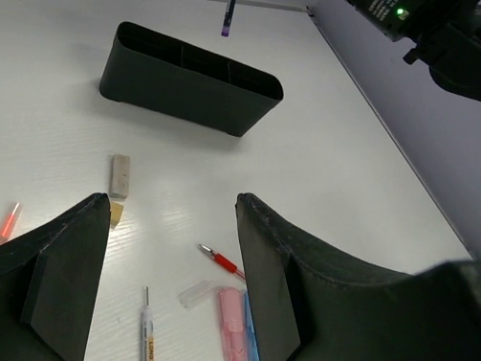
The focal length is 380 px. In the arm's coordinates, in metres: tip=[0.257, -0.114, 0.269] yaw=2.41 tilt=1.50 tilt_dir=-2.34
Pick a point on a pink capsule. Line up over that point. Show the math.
Pink capsule: at (230, 340)
Spot straight below the gripper: (63, 323)
Gap right in the picture ≈ 0.178 m
Gap up in the picture ≈ -0.004 m
Picture right, in the arm's axes = (cos(yaw), sin(yaw)) = (cos(2.41), sin(2.41)) = (-0.744, 0.668)
Picture up, in the arm's axes = (-sin(yaw), cos(yaw)) = (-0.668, -0.744)
Move = gap right × picture right + gap up × picture up = 0.178 × (-0.744, 0.668) + (-0.004) × (-0.668, -0.744) = (-0.130, 0.122) m
Goal = tip + move = (0.257, -0.114) + (-0.130, 0.122) = (0.127, 0.008) m
Length of the move = √((-0.130)² + 0.122²) = 0.178 m
Lined up already (within 0.02 m)? 0.178 ≥ 0.02, so no
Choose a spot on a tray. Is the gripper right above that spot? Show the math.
Tray: at (193, 91)
Spot straight below the gripper: (63, 323)
Gap right in the picture ≈ 0.105 m
Gap up in the picture ≈ 0.277 m
Picture right, in the arm's axes = (cos(yaw), sin(yaw)) = (cos(2.41), sin(2.41)) = (-0.744, 0.668)
Picture up, in the arm's axes = (-sin(yaw), cos(yaw)) = (-0.668, -0.744)
Move = gap right × picture right + gap up × picture up = 0.105 × (-0.744, 0.668) + 0.277 × (-0.668, -0.744) = (-0.263, -0.136) m
Goal = tip + move = (0.257, -0.114) + (-0.263, -0.136) = (-0.006, -0.250) m
Length of the move = √((-0.263)² + (-0.136)²) = 0.296 m
Lined up (within 0.02 m)? 0.296 ≥ 0.02, so no
